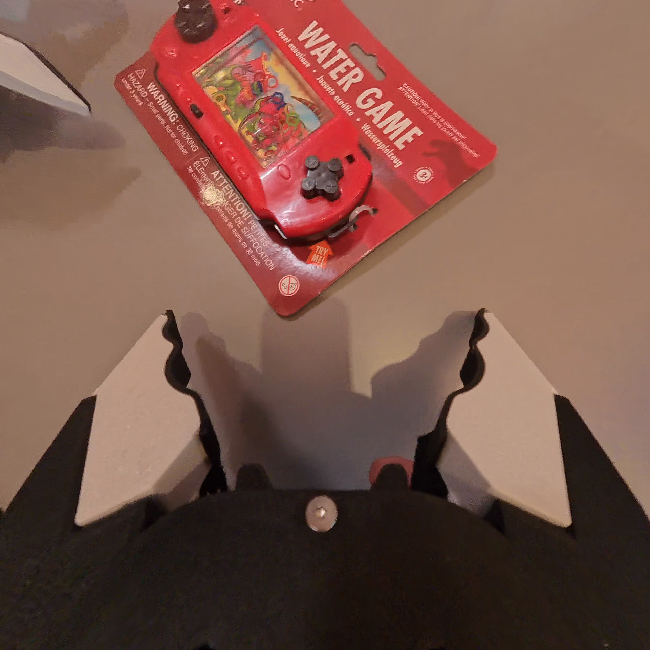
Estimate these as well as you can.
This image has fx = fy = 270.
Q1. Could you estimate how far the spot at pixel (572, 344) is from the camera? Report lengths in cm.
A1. 13.6 centimetres

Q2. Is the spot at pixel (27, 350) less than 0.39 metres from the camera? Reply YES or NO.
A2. YES

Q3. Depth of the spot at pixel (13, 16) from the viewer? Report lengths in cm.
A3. 19.8 centimetres

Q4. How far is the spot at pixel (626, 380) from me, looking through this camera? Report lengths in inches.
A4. 5.2 inches

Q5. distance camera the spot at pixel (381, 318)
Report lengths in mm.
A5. 148 millimetres

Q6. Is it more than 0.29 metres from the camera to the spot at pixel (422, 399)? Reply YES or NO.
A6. NO

